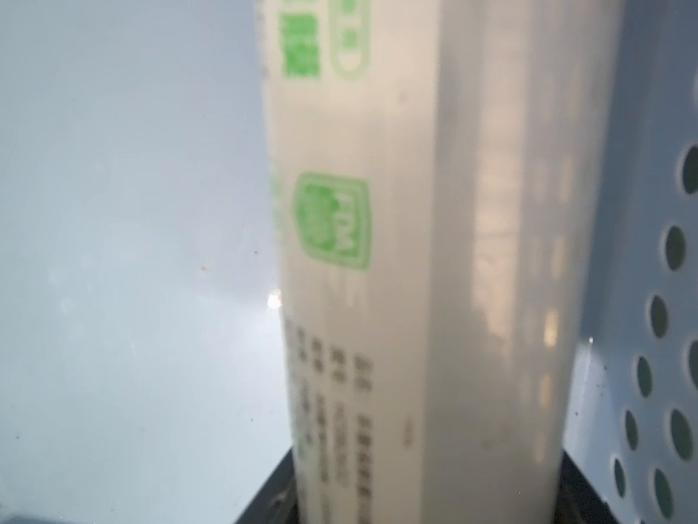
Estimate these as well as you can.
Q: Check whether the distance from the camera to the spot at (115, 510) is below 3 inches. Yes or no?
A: no
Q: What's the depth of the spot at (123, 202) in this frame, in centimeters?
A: Approximately 12.5 centimeters.
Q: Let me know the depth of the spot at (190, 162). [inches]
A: The spot at (190, 162) sits about 4.5 inches away.
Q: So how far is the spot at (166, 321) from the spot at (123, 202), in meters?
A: It comes to 0.037 meters.
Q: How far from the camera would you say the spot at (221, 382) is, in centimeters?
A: The depth is 14.3 centimeters.
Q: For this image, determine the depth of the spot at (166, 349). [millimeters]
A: 143 millimeters, roughly.
